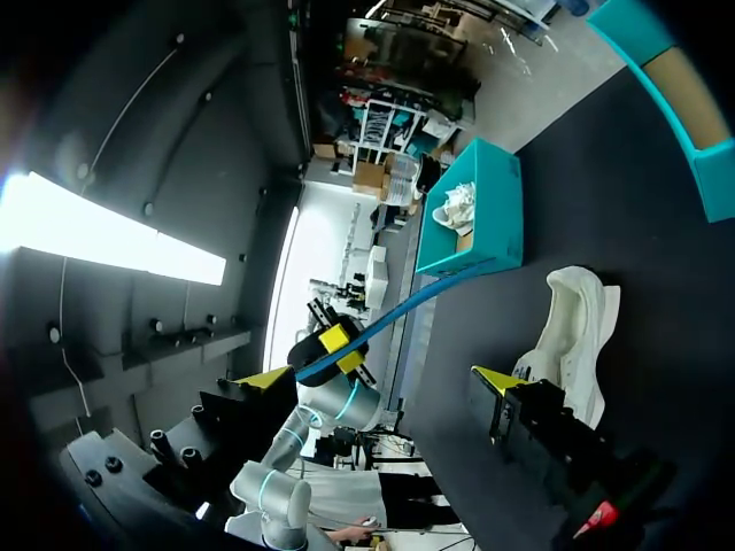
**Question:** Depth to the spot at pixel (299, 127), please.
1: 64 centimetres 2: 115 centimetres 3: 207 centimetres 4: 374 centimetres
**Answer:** 4: 374 centimetres

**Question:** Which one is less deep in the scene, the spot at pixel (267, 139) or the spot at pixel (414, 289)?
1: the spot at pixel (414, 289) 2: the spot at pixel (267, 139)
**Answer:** 1: the spot at pixel (414, 289)

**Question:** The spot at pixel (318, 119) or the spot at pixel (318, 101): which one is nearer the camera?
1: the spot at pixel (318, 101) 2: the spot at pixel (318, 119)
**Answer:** 1: the spot at pixel (318, 101)

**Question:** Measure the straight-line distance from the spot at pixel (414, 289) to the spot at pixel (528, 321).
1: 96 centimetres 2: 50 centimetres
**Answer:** 1: 96 centimetres

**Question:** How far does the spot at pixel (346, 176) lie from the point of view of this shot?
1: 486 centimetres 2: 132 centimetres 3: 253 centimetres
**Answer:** 1: 486 centimetres

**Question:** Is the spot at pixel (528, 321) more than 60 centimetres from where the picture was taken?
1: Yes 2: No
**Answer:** 2: No

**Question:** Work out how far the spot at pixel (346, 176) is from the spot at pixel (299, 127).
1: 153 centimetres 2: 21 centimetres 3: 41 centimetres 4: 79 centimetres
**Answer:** 1: 153 centimetres

